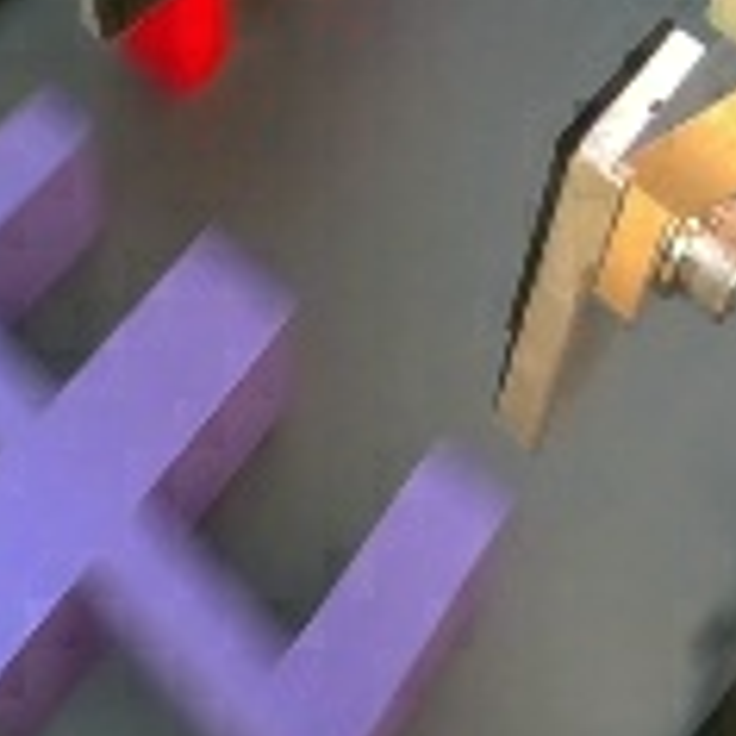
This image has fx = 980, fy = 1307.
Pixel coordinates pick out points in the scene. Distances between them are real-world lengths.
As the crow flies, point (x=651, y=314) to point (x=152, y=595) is 16 cm.
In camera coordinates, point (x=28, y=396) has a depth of 22 cm.
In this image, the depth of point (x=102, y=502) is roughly 21 cm.
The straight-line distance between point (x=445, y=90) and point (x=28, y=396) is 16 cm.
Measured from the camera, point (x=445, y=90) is 32 cm away.
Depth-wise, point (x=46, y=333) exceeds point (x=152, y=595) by 6 cm.
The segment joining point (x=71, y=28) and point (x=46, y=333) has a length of 10 cm.
